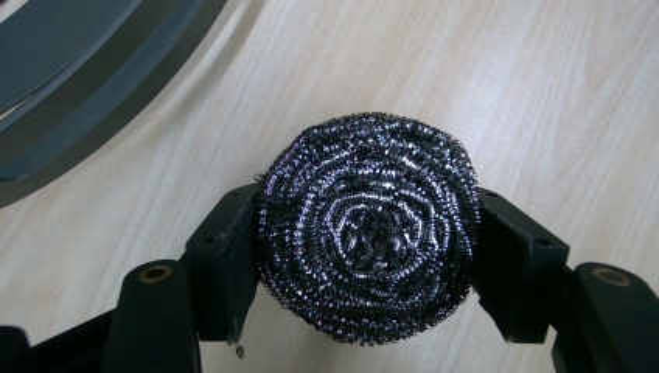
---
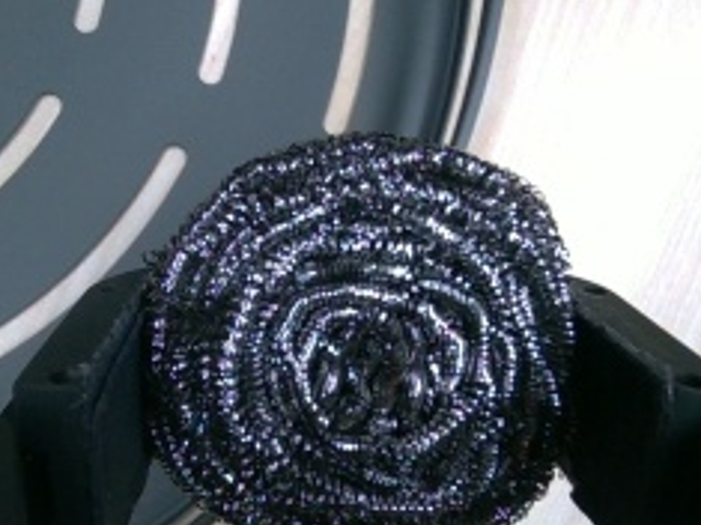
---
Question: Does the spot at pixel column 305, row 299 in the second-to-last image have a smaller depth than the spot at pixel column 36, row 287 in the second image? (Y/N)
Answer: Y

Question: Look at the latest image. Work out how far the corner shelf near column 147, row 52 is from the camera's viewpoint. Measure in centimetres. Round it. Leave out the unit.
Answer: 19

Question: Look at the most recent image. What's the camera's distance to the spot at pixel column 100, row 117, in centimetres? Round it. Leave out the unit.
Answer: 19

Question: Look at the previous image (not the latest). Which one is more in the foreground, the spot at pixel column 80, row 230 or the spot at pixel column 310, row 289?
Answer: spot at pixel column 310, row 289

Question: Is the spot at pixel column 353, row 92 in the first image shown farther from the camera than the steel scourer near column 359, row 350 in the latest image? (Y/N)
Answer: Y

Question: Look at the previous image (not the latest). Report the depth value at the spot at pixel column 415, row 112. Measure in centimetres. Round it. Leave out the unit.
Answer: 15

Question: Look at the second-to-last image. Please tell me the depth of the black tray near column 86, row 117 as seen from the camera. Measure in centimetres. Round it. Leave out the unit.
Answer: 12

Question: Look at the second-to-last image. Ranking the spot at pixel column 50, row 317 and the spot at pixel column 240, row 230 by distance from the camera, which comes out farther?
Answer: spot at pixel column 50, row 317

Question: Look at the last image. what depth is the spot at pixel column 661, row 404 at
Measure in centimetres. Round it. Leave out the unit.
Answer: 7

